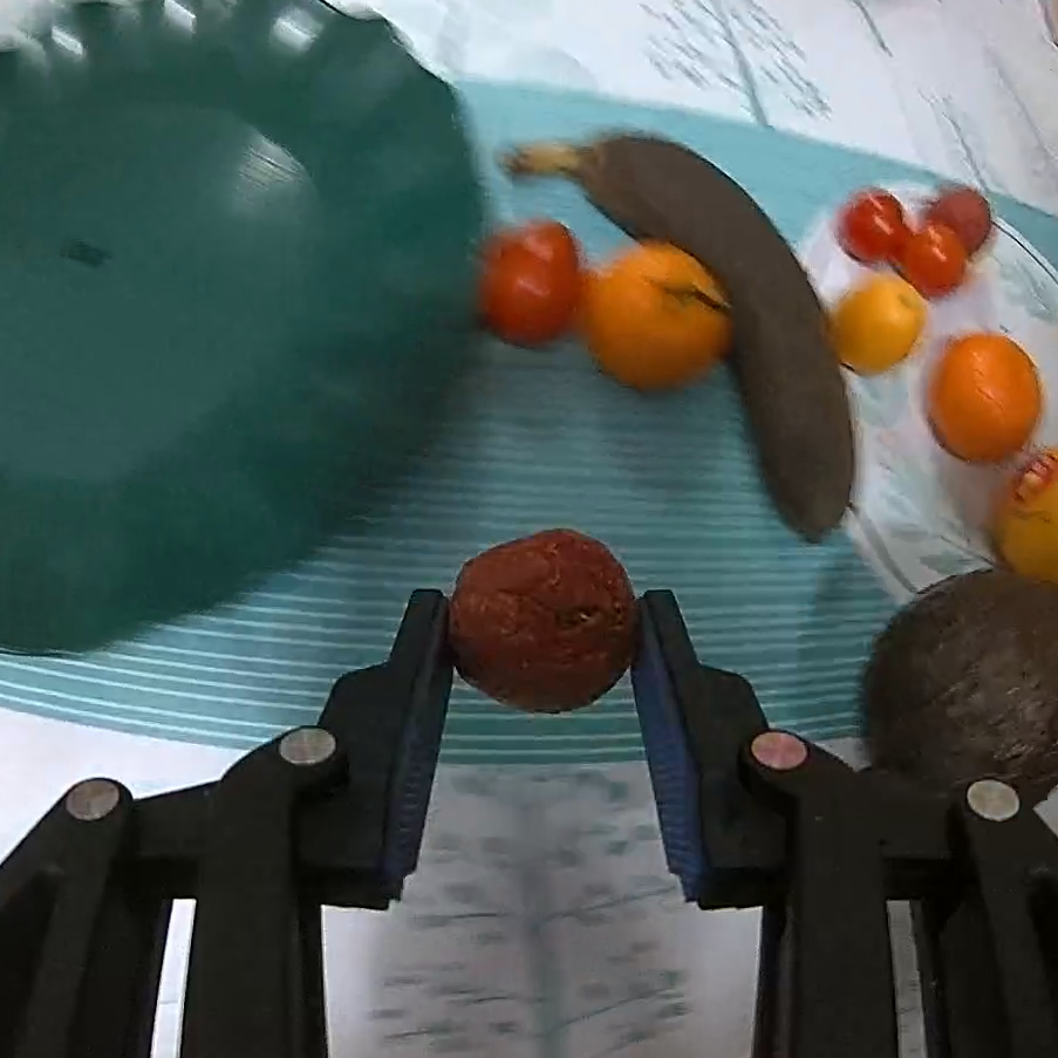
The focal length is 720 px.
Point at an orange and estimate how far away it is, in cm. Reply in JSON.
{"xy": [654, 318], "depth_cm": 18.3}
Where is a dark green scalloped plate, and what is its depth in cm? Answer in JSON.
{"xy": [147, 301], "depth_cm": 18.7}
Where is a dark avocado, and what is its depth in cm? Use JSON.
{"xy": [980, 676], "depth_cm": 12.3}
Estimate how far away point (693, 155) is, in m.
0.213
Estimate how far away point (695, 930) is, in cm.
15.8
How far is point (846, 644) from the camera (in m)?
0.194
